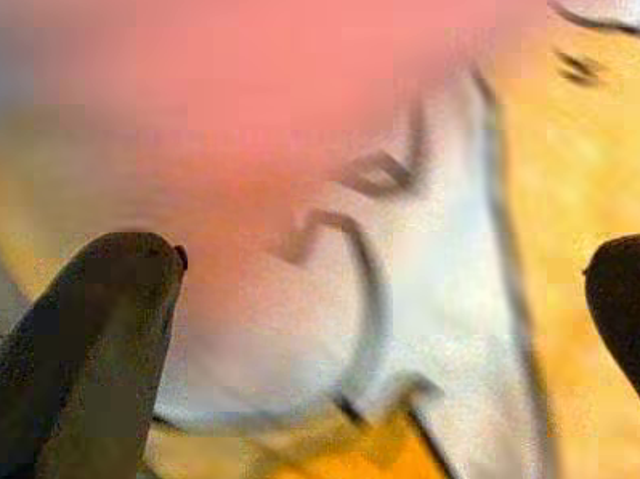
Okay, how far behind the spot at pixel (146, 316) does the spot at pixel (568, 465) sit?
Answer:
19.1cm
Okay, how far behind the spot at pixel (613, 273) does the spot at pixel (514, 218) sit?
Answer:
15.7cm
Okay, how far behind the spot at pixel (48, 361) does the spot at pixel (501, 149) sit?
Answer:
17.9cm
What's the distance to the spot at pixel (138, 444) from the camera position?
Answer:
8.8cm
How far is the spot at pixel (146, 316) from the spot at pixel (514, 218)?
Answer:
19.4cm
